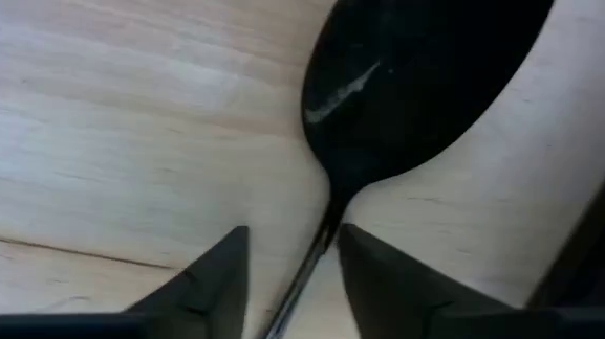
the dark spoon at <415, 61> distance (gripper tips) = 6.1 centimetres
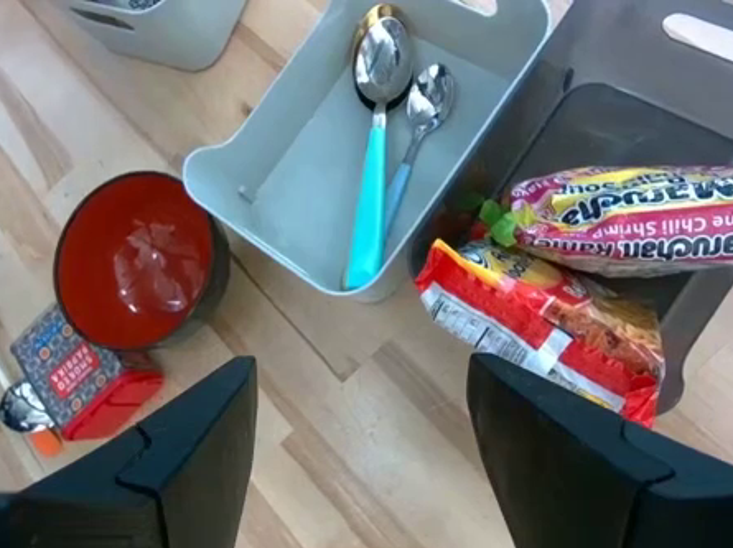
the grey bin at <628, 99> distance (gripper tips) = 31.8 centimetres
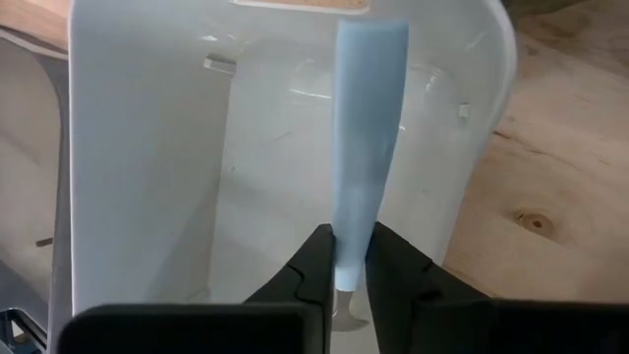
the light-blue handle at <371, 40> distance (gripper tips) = 6.5 centimetres
